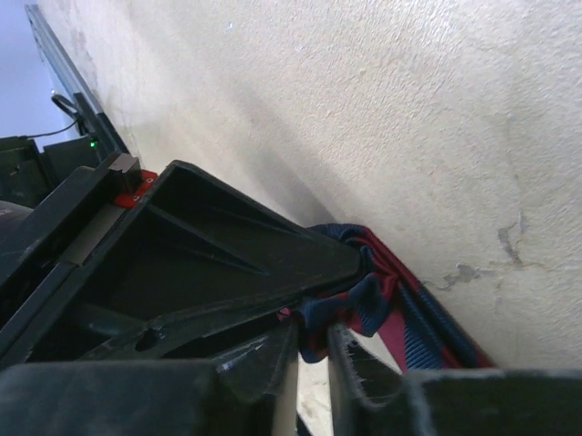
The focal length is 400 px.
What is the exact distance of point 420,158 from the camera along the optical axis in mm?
122

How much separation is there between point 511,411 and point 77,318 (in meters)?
0.114

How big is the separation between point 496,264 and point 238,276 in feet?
0.274

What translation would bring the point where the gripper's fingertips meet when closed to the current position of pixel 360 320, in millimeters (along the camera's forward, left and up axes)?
(2, -18, -1)

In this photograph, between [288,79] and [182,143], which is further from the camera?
[182,143]

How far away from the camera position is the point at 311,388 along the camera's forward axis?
26.7 cm

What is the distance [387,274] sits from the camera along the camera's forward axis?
148mm

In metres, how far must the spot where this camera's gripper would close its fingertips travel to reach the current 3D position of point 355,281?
0.021

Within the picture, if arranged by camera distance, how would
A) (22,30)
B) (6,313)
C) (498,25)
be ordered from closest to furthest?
(498,25), (6,313), (22,30)

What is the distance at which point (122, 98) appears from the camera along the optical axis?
1.315ft

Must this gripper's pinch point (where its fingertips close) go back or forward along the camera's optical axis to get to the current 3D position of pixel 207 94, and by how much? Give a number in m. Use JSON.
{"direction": "forward", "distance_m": 0.090}

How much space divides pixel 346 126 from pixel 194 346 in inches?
3.64

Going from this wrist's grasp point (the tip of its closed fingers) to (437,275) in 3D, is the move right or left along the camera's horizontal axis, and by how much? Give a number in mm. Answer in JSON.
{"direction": "right", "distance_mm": 43}

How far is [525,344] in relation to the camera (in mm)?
114

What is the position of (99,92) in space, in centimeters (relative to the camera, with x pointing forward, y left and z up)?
(47.3, 22.1, 14.6)

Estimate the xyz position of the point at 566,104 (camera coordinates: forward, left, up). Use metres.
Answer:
(0.083, -0.061, 0.025)

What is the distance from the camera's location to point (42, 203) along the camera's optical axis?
0.129 m

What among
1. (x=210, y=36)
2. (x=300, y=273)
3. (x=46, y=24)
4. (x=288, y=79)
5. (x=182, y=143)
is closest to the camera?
(x=300, y=273)

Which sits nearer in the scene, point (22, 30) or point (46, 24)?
point (46, 24)

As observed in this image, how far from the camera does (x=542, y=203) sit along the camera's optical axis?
0.312ft

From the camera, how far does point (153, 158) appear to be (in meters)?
0.384

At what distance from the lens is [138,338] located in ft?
0.370

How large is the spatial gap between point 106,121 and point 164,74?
10.38 inches

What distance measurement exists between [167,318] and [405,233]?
0.275 ft

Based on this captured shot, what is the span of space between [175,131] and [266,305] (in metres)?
0.211

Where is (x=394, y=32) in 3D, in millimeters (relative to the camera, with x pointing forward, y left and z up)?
(114, -30, 55)

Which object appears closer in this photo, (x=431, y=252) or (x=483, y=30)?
(x=483, y=30)
